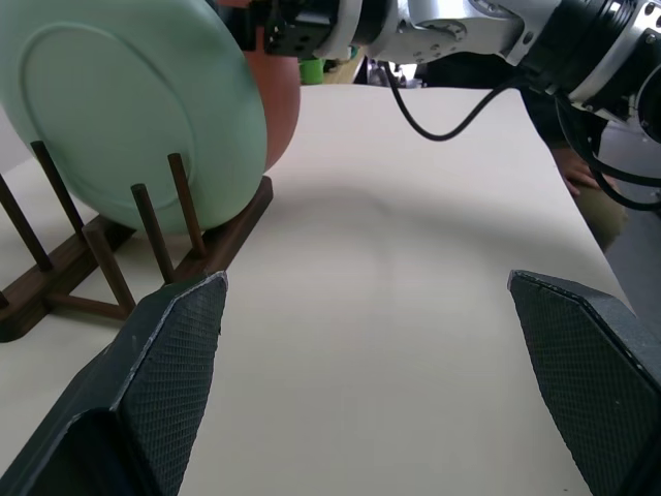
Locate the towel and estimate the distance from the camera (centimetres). The camera can't see the towel from here.
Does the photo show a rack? Yes.
